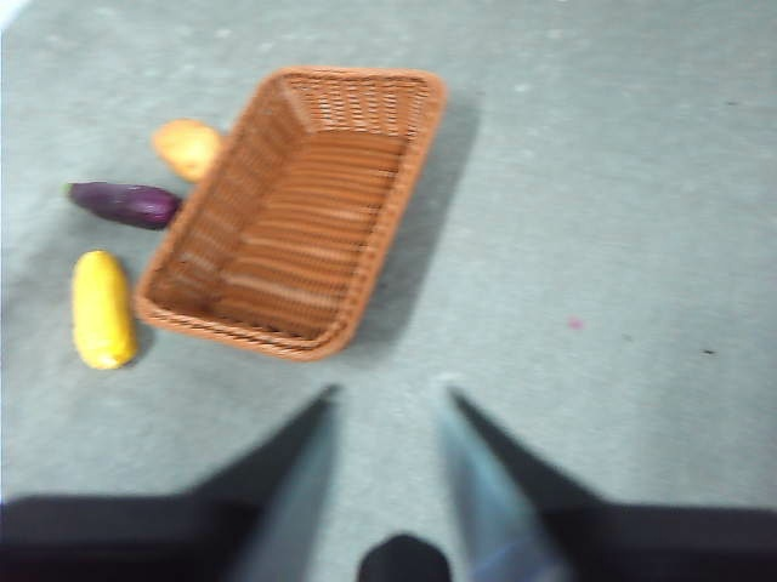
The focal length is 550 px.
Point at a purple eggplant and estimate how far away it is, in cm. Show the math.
Location: (147, 206)
Endpoints: (117, 221), (125, 184)
Size in the image = √((125 − 117)² + (221 − 184)²) = 38 px
Physical size ≈ 3.7 cm
Depth = focal length × physical size / size in the image = 550 × 3.7 / 38 = 53.6 cm
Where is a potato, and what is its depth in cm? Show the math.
Location: (187, 144)
Endpoints: (171, 166), (200, 122)
Size in the image = √((200 − 171)² + (166 − 122)²) = 53 px
Physical size ≈ 5.2 cm
Depth = focal length × physical size / size in the image = 550 × 5.2 / 53 = 54.0 cm
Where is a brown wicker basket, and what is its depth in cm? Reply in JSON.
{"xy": [265, 266], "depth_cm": 49.6}
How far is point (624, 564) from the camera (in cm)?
5.3
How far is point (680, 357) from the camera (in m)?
0.38
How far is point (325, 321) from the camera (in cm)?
45.2
